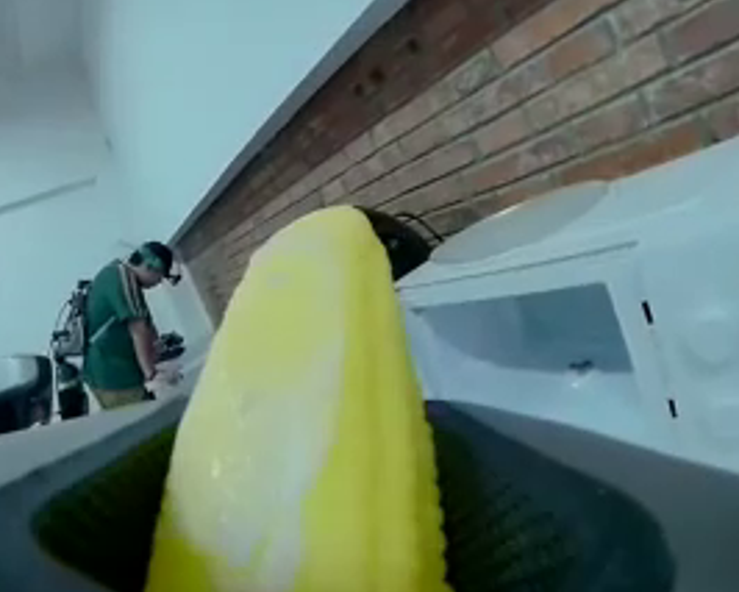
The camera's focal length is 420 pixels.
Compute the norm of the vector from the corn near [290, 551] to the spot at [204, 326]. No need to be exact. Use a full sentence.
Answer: A straight line from the corn near [290, 551] to the spot at [204, 326] would be 292 centimeters long.
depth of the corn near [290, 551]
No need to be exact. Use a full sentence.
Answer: From the viewpoint of this photo, the corn near [290, 551] is 7 centimeters away.
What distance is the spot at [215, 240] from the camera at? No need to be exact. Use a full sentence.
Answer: In this image, the depth of the spot at [215, 240] is roughly 200 centimeters.
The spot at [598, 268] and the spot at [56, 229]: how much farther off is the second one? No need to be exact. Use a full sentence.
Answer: Along the optical axis, the spot at [56, 229] is offset behind the spot at [598, 268] by 198 centimeters.
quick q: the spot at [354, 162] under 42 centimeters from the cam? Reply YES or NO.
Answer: NO.
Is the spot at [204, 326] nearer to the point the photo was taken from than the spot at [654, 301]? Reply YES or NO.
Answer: NO.
